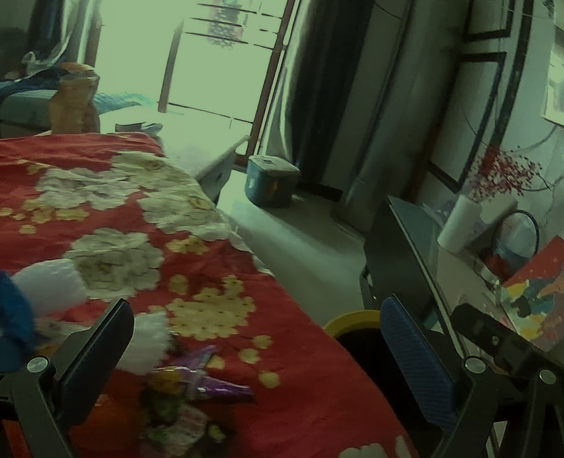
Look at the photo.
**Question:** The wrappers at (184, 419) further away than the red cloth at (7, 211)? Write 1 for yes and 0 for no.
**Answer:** 0

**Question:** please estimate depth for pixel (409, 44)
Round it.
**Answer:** About 141 cm

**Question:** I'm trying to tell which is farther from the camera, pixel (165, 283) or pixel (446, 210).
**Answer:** Pixel (446, 210)

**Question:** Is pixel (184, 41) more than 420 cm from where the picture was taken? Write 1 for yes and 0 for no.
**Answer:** 0

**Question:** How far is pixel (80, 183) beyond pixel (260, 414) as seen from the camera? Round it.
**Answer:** About 19 cm

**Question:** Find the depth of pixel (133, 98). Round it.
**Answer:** About 170 cm

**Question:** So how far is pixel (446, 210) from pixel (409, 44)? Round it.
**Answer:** About 99 cm

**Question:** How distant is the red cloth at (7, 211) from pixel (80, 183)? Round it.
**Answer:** About 14 cm

